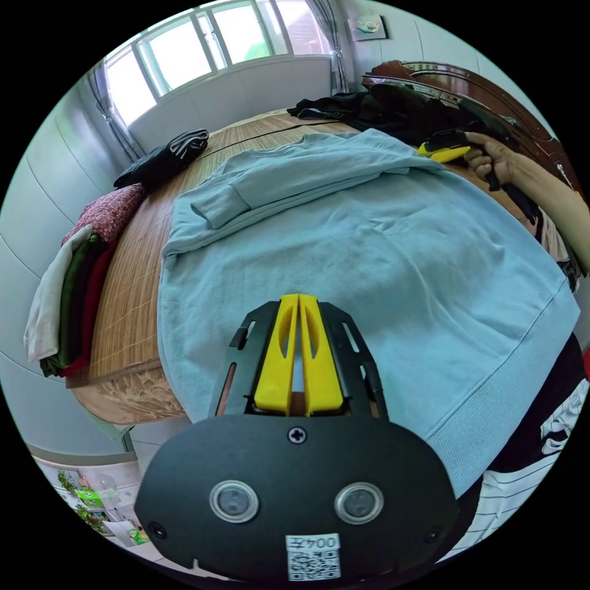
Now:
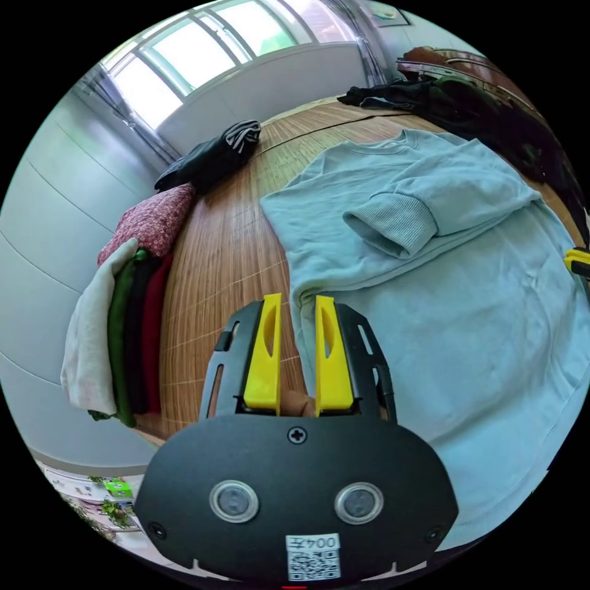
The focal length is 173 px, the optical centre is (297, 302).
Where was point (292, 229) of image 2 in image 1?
[178, 216]
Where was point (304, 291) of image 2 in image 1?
[168, 251]
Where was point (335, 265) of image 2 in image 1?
[187, 234]
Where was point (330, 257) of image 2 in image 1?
[188, 230]
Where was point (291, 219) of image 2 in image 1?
[182, 210]
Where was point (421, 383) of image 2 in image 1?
[217, 305]
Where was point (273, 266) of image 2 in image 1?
hidden
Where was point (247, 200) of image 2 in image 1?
[172, 198]
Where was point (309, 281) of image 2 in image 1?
[169, 243]
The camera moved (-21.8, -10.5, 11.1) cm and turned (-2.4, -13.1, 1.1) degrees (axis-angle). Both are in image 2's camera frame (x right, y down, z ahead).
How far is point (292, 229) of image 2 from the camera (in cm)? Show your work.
Match in image 1: (178, 216)
Lens distortion: too large to triangulate
Depth by eye ≈ 30.5 cm
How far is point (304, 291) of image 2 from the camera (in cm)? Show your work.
Match in image 1: (168, 251)
Lens distortion: too large to triangulate
Depth by eye ≈ 24.3 cm
